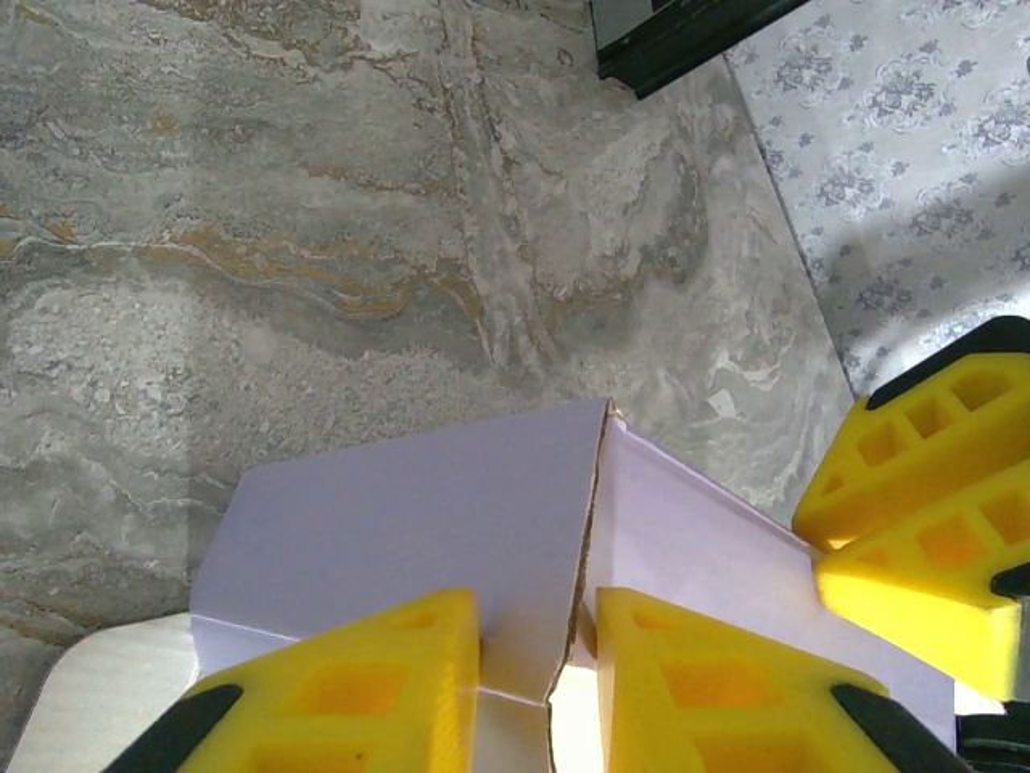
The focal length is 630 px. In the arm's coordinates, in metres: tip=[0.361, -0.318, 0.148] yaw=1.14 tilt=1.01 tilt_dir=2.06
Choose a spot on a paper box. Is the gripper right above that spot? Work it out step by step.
Paper box: pixel (538, 508)
Where the gripper would land: (531, 625)
Gap right in the picture ≈ 0.002 m
Gap up in the picture ≈ 0.017 m
Picture right, in the arm's axes = (cos(yaw), sin(yaw)) = (cos(1.14), sin(1.14)) = (0.418, 0.909)
Picture up, in the arm's axes = (-sin(yaw), cos(yaw)) = (-0.909, 0.418)
Move = gap right × picture right + gap up × picture up = 0.002 × (0.418, 0.909) + 0.017 × (-0.909, 0.418) = (-0.015, 0.009) m
Goal = tip + move = (0.361, -0.318) + (-0.015, 0.009) = (0.346, -0.309) m
Length of the move = √((-0.015)² + 0.009²) = 0.017 m
Lined up (within 0.02 m)? 0.017 < 0.02, so yes
